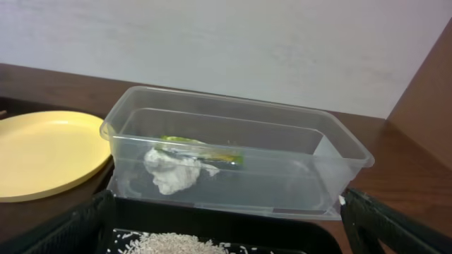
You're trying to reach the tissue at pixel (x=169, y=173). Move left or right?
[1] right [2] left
2
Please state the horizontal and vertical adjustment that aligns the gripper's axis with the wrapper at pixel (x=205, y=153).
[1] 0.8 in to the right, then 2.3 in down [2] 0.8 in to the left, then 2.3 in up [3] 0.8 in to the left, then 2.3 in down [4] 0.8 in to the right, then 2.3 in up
3
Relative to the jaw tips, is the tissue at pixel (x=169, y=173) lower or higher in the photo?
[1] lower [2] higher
2
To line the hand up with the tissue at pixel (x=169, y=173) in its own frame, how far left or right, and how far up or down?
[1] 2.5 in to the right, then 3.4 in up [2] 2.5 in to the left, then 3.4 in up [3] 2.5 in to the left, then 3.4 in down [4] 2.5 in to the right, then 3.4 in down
3
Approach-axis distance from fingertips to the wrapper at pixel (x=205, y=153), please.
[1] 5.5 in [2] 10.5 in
1
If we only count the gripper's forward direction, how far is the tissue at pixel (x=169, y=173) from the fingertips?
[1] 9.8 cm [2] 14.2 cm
2
